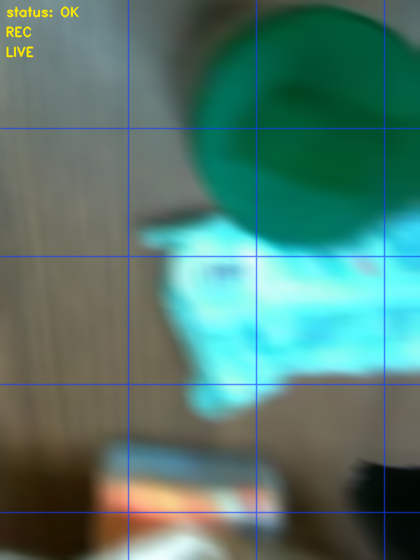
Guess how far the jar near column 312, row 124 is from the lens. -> 0.167 metres
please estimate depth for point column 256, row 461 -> 0.312 metres
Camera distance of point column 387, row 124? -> 0.169 metres
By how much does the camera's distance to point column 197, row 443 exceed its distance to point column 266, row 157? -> 0.139 metres
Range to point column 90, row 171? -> 0.251 metres
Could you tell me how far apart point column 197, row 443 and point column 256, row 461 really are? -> 0.028 metres
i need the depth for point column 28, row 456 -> 0.304 metres
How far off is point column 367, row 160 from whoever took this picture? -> 0.172 metres
